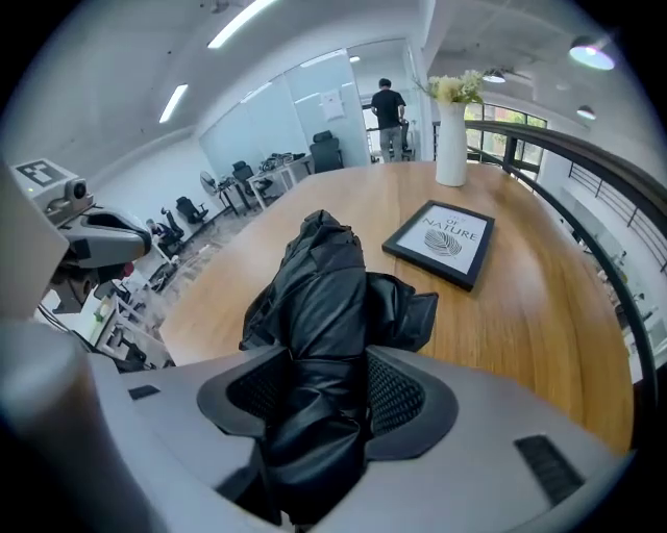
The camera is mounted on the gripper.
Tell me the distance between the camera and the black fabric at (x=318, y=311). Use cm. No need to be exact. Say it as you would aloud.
Ten centimetres.
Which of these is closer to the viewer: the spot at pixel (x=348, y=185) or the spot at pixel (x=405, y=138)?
The spot at pixel (x=348, y=185).
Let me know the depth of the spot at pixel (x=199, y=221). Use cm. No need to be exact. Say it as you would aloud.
Three hundred fifty-four centimetres.
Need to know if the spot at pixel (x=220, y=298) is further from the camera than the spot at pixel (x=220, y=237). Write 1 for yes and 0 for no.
0
